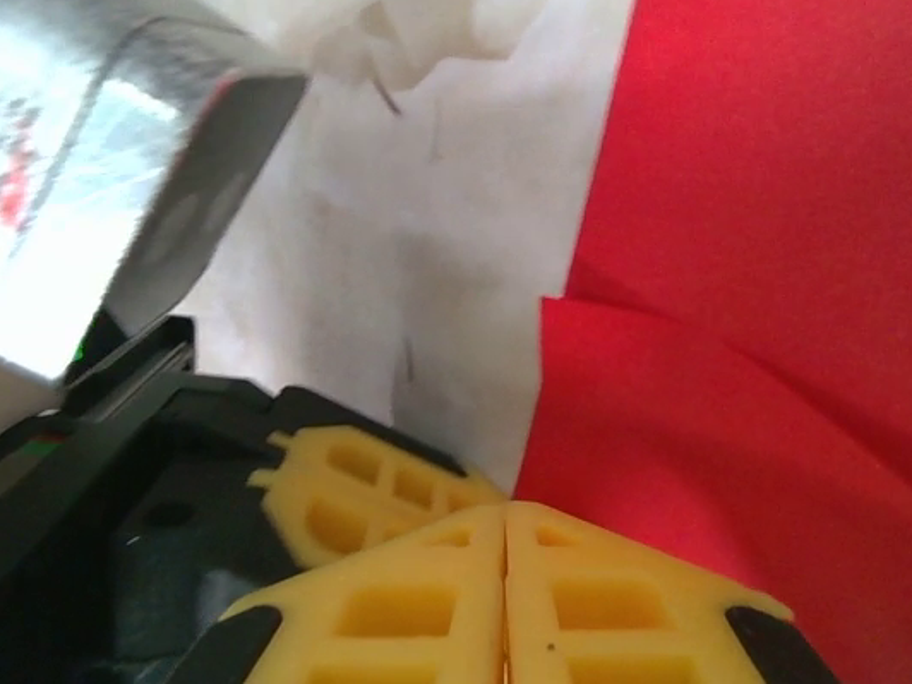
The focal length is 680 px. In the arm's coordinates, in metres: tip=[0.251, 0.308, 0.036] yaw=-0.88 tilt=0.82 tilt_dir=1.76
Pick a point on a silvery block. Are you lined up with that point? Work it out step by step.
Silvery block: pixel (91, 187)
Where the gripper would land if it went straight down: (614, 480)
Gap right in the picture ≈ -0.009 m
Gap up in the picture ≈ 0.047 m
Picture right, in the arm's axes = (cos(yaw), sin(yaw)) = (cos(-0.88), sin(-0.88)) = (0.637, -0.771)
Picture up, in the arm's axes = (-sin(yaw), cos(yaw)) = (0.771, 0.637)
Move = gap right × picture right + gap up × picture up = -0.009 × (0.637, -0.771) + 0.047 × (0.771, 0.637) = (0.031, 0.037) m
Goal = tip + move = (0.251, 0.308) + (0.031, 0.037) = (0.282, 0.345) m
Length of the move = √(0.031² + 0.037²) = 0.048 m
Lined up (within 0.02 m)? 0.048 ≥ 0.02, so no
